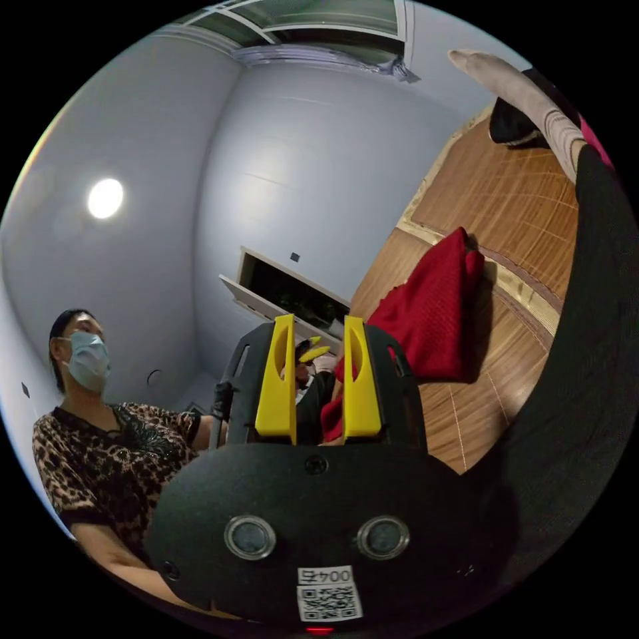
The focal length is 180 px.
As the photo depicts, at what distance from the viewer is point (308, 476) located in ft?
0.137

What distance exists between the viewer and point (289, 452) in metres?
0.047

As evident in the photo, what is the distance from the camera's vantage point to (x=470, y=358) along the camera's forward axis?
16.3 centimetres
